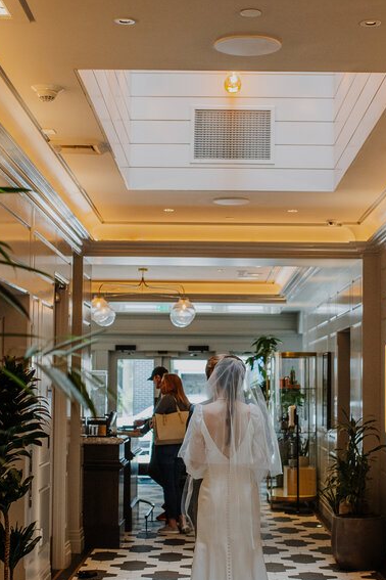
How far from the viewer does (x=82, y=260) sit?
30.7 feet

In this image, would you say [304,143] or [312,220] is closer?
[304,143]

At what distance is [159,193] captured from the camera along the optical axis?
8.00 m

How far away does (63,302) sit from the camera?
28.5 ft

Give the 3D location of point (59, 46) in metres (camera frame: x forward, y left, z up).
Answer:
(4.66, 0.64, 1.16)

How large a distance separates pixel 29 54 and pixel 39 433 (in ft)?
6.08

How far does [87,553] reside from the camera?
29.9 feet

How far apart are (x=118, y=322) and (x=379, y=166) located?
40.9 ft

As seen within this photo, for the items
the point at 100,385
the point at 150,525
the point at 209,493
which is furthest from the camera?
the point at 150,525

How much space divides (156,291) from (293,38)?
1166 centimetres

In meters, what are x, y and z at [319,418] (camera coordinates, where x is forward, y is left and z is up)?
(12.71, -1.68, -1.71)

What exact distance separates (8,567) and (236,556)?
1651 millimetres

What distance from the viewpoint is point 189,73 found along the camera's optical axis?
731cm

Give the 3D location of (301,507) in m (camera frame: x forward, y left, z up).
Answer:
(12.71, -1.45, -2.90)

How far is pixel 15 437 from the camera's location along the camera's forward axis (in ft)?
14.4

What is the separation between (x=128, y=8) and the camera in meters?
4.13

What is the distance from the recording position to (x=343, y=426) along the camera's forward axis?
9.87m

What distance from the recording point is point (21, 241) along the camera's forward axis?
6118 millimetres

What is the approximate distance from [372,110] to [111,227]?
444 cm

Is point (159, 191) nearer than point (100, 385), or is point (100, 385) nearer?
point (100, 385)

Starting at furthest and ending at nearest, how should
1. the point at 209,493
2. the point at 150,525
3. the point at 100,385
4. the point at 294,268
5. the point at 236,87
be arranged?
the point at 294,268 → the point at 150,525 → the point at 236,87 → the point at 209,493 → the point at 100,385

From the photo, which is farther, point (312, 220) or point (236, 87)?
point (312, 220)

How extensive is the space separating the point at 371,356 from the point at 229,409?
3.80m
